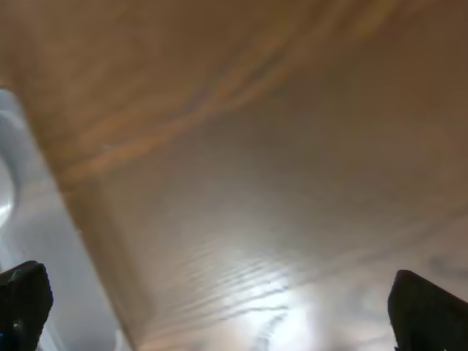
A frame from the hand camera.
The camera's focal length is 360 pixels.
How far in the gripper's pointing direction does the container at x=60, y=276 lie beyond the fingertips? Something like 199 millimetres.
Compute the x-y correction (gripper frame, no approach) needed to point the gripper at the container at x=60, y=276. Shift 154 millimetres to the left and 174 millimetres down.
